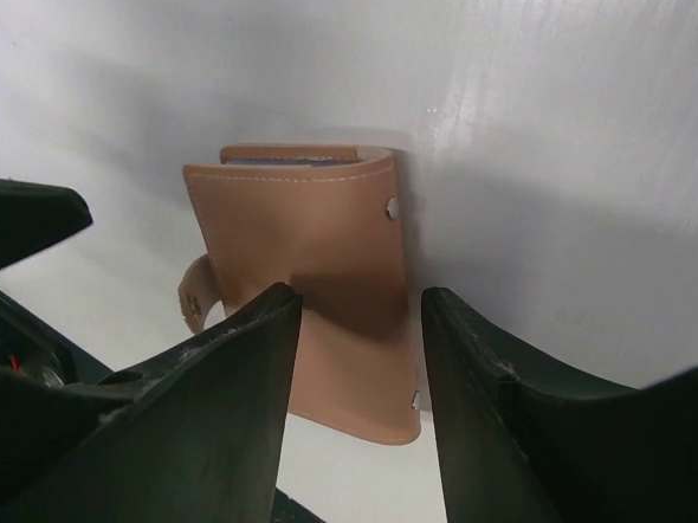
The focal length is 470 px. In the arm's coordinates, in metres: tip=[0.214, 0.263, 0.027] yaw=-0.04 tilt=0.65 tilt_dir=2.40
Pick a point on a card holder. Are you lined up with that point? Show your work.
Card holder: at (311, 263)
Spot straight below the gripper: (359, 298)
Gap right in the picture ≈ -0.015 m
Gap up in the picture ≈ 0.012 m
Picture right, in the arm's axes = (cos(yaw), sin(yaw)) = (cos(-0.04), sin(-0.04)) = (0.999, -0.040)
Picture up, in the arm's axes = (-sin(yaw), cos(yaw)) = (0.040, 0.999)
Move = gap right × picture right + gap up × picture up = -0.015 × (0.999, -0.040) + 0.012 × (0.040, 0.999) = (-0.015, 0.013) m
Goal = tip + move = (0.214, 0.263) + (-0.015, 0.013) = (0.199, 0.276) m
Length of the move = √((-0.015)² + 0.013²) = 0.01985 m
Lined up (within 0.02 m)? 0.01985 < 0.02, so yes
